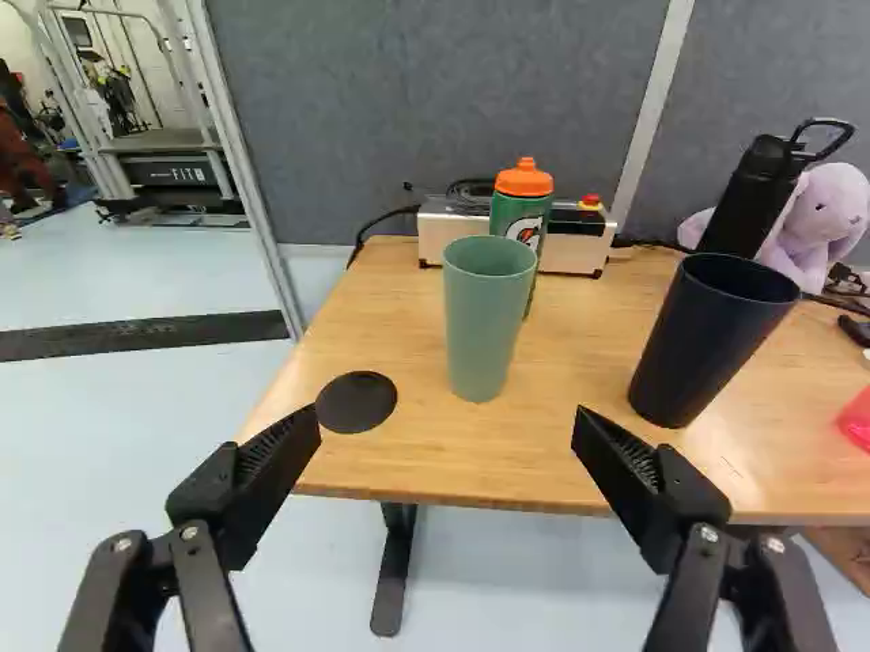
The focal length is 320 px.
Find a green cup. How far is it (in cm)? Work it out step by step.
Position in the image: (476, 363)
Edges: (490, 235), (490, 398)
Apparent span = 398 - 235 = 163 px
True span ≈ 18.0 cm
Depth = focal length · true span / apparent span = 320 · 18.0 / 163 = 35.3 cm
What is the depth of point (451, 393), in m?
0.388
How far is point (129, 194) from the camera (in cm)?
246.4
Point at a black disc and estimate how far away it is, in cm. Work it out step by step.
Position in the image: (358, 400)
Edges: (316, 402), (396, 402)
Apparent span = 396 - 316 = 80 px
True span ≈ 9.3 cm
Depth = focal length · true span / apparent span = 320 · 9.3 / 80 = 37.2 cm
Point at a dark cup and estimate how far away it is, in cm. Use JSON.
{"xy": [726, 302], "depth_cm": 24.9}
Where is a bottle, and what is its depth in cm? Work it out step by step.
Position in the image: (524, 186)
Edges: (493, 199), (549, 210)
Apparent span = √((549 - 493)² + (210 - 199)²) = 57 px
True span ≈ 7.0 cm
Depth = focal length · true span / apparent span = 320 · 7.0 / 57 = 39.3 cm
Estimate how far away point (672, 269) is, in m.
0.648
